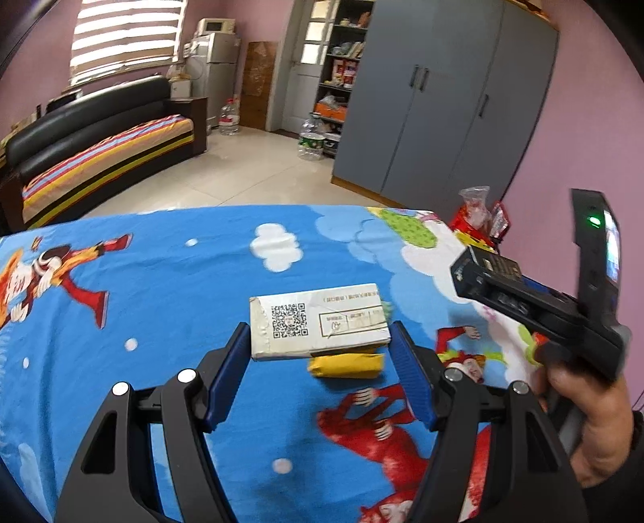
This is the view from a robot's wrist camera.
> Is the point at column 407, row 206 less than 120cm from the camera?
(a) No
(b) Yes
a
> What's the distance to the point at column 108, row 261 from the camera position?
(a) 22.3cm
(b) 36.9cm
a
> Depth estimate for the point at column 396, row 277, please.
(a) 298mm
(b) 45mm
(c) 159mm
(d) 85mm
a
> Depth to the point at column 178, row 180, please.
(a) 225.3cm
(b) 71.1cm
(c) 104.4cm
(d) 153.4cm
d
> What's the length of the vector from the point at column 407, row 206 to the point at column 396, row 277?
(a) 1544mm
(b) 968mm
a
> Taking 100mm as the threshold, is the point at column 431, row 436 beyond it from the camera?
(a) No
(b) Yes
b
